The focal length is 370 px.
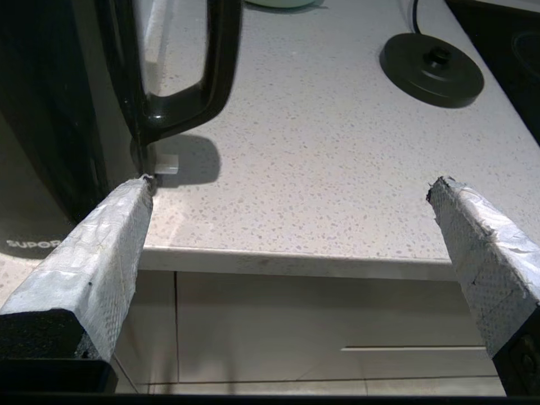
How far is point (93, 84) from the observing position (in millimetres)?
188

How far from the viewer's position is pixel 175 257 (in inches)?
11.53

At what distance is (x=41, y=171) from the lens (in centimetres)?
20.3

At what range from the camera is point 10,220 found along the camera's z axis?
0.737 ft

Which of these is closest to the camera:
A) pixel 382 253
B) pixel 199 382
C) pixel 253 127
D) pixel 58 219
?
pixel 58 219

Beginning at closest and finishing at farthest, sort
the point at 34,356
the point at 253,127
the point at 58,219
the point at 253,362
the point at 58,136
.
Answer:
the point at 34,356
the point at 58,136
the point at 58,219
the point at 253,127
the point at 253,362

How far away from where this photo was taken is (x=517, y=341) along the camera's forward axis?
82 millimetres

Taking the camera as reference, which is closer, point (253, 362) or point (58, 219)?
point (58, 219)

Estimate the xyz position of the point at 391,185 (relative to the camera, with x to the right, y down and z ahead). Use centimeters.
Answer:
(12.4, -1.7, 37.5)

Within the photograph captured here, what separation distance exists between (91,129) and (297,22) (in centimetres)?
41.7

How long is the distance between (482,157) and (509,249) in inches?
15.66

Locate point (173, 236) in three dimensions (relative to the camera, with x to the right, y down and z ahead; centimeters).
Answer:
(-7.8, 2.8, 29.2)

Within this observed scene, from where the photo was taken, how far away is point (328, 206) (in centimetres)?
34.3

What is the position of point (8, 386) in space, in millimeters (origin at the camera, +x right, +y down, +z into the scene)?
(-46, 32, 61)

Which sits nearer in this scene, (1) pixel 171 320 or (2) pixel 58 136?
(2) pixel 58 136

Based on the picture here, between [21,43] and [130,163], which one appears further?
[130,163]

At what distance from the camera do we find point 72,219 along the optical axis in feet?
0.784

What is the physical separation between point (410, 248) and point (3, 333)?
0.320 m

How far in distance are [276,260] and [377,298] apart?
204 mm

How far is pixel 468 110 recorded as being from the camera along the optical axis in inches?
18.96

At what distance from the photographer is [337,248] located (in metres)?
0.316

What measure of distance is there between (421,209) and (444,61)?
24.7 centimetres

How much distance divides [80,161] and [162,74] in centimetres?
22.6
